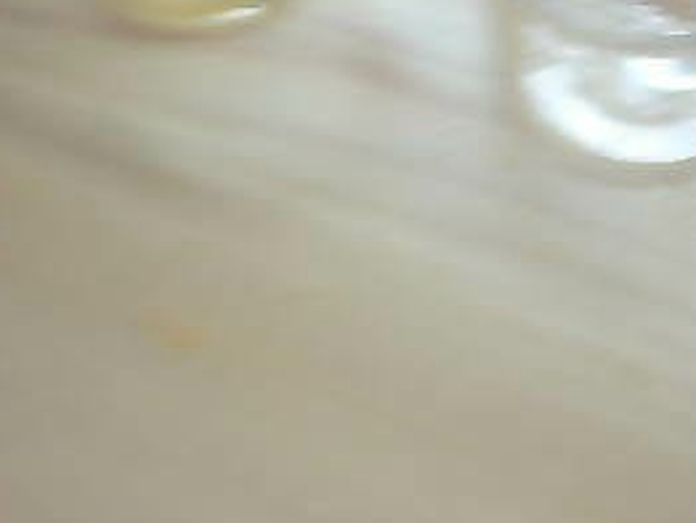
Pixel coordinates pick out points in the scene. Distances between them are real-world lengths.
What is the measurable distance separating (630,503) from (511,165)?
2.65 inches

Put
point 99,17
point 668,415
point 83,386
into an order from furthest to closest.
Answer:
point 99,17 → point 83,386 → point 668,415

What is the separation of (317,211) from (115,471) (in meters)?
0.059

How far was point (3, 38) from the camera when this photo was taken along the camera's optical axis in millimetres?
262

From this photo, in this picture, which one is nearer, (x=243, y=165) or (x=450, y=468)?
(x=450, y=468)

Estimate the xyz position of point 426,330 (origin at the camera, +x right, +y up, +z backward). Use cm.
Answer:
(1.5, -1.3, -22.8)

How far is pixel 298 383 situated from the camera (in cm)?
23.0

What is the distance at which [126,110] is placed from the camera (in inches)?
9.93

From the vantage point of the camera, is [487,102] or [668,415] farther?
[487,102]

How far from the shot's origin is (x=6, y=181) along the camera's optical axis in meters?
0.252

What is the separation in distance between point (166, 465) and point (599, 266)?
0.284 feet

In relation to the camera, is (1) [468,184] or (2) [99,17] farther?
(2) [99,17]

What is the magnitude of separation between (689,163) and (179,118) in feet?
0.336

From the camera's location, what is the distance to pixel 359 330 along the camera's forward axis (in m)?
0.231

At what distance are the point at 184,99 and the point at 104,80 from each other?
0.017 metres

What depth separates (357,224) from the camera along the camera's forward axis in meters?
0.237

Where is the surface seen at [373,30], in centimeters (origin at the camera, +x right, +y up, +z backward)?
(0.5, 4.8, -24.8)

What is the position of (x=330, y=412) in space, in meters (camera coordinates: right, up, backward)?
(-0.003, -0.027, -0.227)

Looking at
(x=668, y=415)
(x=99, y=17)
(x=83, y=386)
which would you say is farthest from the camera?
(x=99, y=17)

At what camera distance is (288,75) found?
248 millimetres

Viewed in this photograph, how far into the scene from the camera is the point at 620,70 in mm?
236

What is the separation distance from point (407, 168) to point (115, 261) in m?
0.059

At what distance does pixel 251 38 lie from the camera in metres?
0.252
